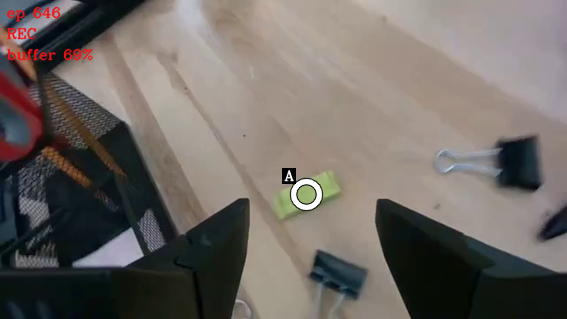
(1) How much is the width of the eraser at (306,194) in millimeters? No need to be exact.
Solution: 21
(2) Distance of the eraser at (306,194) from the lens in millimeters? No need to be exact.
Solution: 209
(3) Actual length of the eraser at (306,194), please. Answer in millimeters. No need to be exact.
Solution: 52
